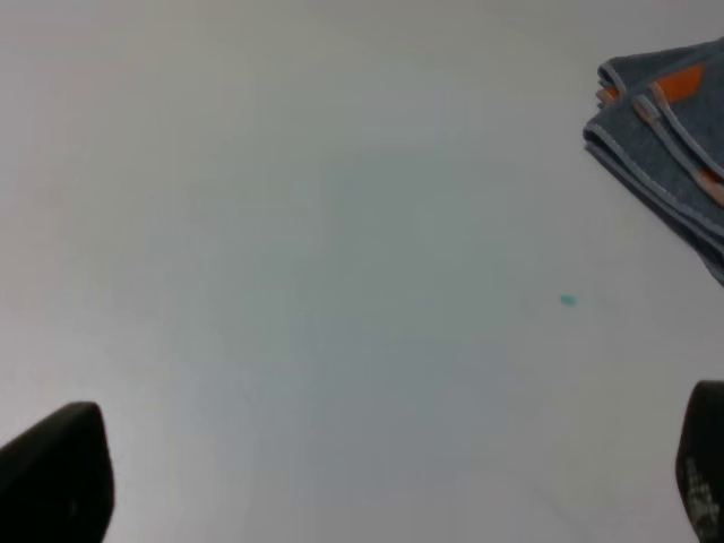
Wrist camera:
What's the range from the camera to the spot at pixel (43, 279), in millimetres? Roughly 367 millimetres from the viewpoint.
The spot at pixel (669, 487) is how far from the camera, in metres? Depth: 0.340 metres.
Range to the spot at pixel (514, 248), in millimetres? It's roughly 403 millimetres from the lens.
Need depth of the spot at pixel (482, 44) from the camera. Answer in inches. It's about 18.9 inches away.
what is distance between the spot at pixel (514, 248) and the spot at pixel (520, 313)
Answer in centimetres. Just about 4.2 centimetres.
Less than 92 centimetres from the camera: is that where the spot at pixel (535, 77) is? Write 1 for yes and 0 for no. 1
